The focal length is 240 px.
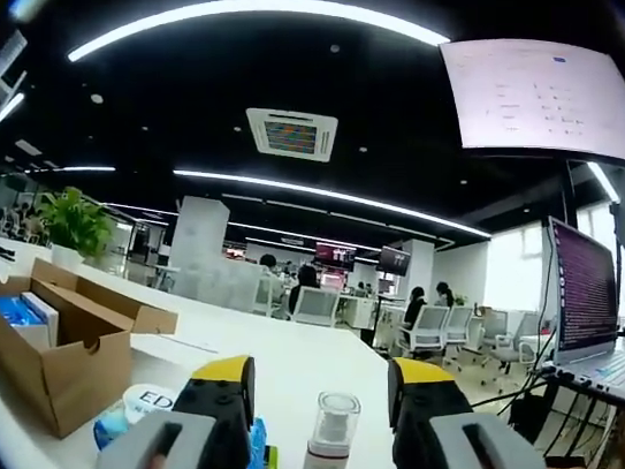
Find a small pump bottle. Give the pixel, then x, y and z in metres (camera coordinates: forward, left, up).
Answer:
(328, 454), at (0.105, -0.010, -0.136)

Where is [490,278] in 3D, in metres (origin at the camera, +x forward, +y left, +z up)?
(3.950, -3.670, -0.828)

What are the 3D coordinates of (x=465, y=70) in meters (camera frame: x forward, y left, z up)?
(0.416, -0.382, 0.423)

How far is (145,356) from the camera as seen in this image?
325 mm

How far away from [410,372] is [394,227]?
16.374 ft

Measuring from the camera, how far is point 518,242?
3.42m

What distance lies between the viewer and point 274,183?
3.87m

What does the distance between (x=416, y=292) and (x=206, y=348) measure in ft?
9.77

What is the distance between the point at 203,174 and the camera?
3826 millimetres

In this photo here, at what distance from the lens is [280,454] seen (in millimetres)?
178

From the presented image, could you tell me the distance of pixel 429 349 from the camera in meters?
2.42

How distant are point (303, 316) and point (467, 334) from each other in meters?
2.27

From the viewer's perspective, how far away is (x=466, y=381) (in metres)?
2.25

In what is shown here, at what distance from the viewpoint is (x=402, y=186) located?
3.43 m

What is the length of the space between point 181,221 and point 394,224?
173.72 inches

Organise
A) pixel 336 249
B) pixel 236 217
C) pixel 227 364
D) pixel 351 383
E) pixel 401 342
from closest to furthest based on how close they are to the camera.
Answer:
pixel 227 364 < pixel 351 383 < pixel 401 342 < pixel 336 249 < pixel 236 217

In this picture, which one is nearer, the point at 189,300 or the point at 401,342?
the point at 189,300

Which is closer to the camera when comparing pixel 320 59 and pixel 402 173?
pixel 320 59
